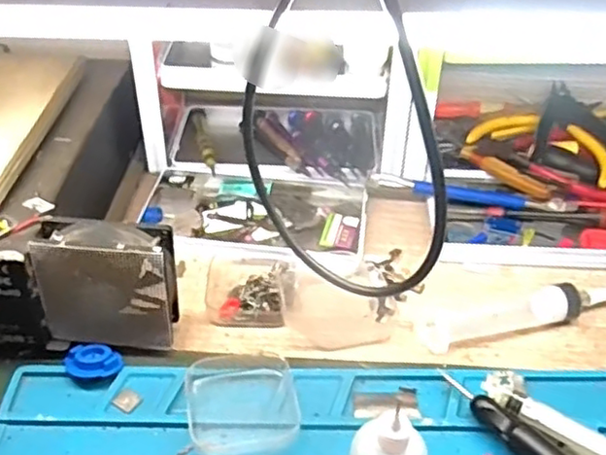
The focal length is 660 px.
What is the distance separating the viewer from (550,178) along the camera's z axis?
554 mm

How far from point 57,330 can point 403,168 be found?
1.011 ft

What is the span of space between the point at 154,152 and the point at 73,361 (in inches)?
8.63

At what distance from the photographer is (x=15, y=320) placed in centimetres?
40.4

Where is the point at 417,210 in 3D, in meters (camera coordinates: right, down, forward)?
(0.095, -0.014, 0.563)

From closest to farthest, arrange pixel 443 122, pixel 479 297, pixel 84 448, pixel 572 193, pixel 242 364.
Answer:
pixel 84 448 < pixel 242 364 < pixel 479 297 < pixel 572 193 < pixel 443 122

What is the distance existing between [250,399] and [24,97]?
27.8 cm

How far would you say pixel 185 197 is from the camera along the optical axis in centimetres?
55.9

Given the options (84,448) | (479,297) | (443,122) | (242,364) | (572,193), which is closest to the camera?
(84,448)

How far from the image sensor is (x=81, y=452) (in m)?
0.37

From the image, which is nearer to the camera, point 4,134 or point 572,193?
point 4,134

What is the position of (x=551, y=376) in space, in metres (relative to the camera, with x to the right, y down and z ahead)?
(0.152, 0.092, 0.420)

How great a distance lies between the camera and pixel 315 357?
436mm

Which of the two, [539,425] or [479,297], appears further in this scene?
[479,297]

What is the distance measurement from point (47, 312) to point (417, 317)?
24.7cm

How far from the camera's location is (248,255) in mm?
503

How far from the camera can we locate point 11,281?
38.2 centimetres

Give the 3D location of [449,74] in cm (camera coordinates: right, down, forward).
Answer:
(13.7, -14.4, 63.7)

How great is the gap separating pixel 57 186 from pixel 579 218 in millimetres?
396

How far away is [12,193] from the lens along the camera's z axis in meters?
0.41

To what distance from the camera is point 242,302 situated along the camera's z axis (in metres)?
0.46

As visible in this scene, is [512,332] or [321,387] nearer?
[321,387]

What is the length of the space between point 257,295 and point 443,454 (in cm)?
15.7
